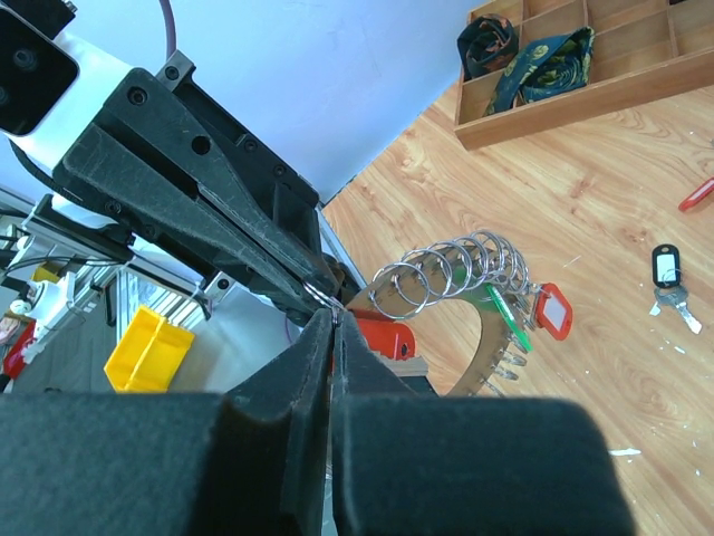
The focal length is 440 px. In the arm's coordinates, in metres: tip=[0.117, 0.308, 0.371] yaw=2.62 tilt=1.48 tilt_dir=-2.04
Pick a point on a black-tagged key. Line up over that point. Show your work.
Black-tagged key: pixel (665, 256)
Where the gripper would land: (566, 468)
Error right in the image ~ 0.142 m
Error up in the image ~ 0.176 m
Image right, in the arm's axes = (cos(yaw), sin(yaw)) = (cos(2.62), sin(2.62)) = (-0.867, 0.498)
Image up, in the arm's axes = (-sin(yaw), cos(yaw)) = (-0.498, -0.867)
Move = error right * image right + error up * image up = 0.142 * (-0.867, 0.498) + 0.176 * (-0.498, -0.867) = (-0.211, -0.082) m
Goal = tip + move = (0.117, 0.308) + (-0.211, -0.082) = (-0.094, 0.226) m
Distance to move = sqrt((-0.211)**2 + (-0.082)**2) = 0.226 m
Lined up before moving (within 0.02 m)? 0.226 >= 0.02, so no
